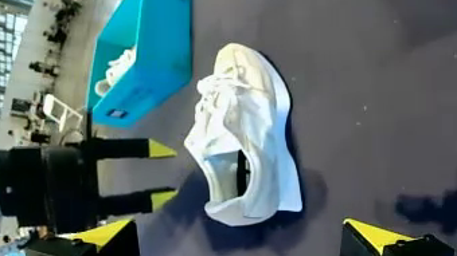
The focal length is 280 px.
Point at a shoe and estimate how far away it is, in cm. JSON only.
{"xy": [249, 134], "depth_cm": 34.5}
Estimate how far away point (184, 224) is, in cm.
54.2
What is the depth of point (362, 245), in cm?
9.1
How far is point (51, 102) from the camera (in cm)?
411.8
